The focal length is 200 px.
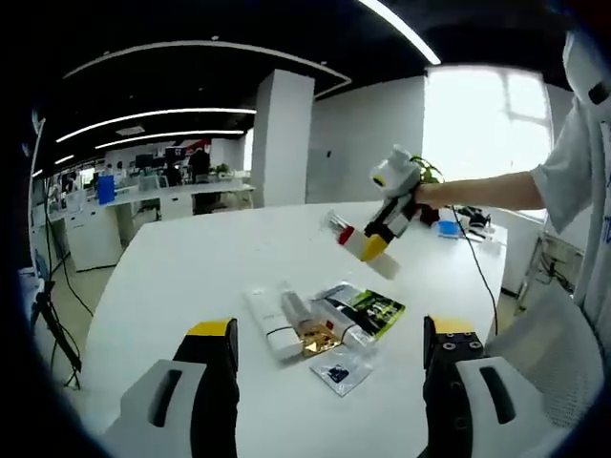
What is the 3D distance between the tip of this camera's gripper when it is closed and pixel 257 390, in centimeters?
16.7

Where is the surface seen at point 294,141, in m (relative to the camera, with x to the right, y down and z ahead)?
(-0.435, -1.333, 2.656)

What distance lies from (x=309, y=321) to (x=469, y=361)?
10.28 inches

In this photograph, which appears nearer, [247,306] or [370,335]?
[370,335]

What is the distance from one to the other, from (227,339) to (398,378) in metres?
0.240

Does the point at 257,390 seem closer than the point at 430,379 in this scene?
No

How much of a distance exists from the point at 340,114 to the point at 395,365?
3503 mm

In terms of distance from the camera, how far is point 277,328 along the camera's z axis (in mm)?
256

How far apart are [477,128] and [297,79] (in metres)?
2.476

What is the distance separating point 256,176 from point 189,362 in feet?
9.885

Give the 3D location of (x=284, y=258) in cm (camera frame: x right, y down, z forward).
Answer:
(-10.8, 6.3, 53.9)

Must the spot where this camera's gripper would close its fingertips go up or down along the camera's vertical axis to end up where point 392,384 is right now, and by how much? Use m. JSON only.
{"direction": "down", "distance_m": 0.144}

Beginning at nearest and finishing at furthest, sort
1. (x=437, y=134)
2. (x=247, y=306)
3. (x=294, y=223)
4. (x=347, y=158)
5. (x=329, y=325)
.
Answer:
(x=329, y=325), (x=247, y=306), (x=294, y=223), (x=437, y=134), (x=347, y=158)

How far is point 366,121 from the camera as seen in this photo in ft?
8.612

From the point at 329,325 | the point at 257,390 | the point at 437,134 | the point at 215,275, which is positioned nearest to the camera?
the point at 257,390

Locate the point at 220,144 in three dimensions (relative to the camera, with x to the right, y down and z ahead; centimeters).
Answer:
(-285.0, -245.5, 456.3)

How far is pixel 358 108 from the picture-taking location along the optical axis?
2.669 metres

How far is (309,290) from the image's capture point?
1.327 ft

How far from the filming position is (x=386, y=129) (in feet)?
7.949

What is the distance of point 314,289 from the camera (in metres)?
0.408

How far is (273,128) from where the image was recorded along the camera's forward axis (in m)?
2.396

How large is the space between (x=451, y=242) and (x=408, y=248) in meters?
0.282

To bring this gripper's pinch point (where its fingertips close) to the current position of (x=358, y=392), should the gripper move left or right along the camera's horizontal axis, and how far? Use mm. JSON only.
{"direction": "right", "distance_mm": 44}

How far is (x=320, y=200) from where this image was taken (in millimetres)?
3558

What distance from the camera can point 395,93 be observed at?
85.40 inches

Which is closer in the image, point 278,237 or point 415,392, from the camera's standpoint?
point 415,392

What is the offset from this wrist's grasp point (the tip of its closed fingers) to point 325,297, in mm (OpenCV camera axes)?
(3, 71, 257)
